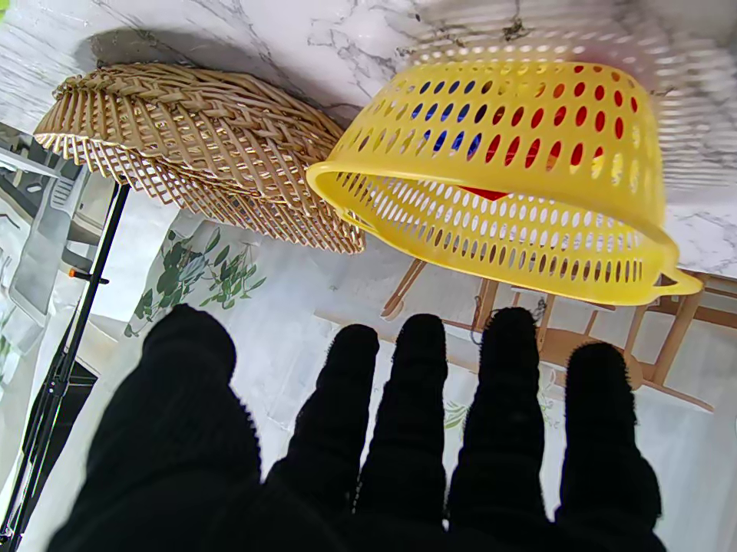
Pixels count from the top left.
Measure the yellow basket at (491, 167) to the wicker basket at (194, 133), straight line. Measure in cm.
19.0 cm

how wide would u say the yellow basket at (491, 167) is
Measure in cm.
14.7 cm

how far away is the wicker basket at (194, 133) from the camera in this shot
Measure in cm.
24.7 cm

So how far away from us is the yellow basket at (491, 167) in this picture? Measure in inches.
5.5 in

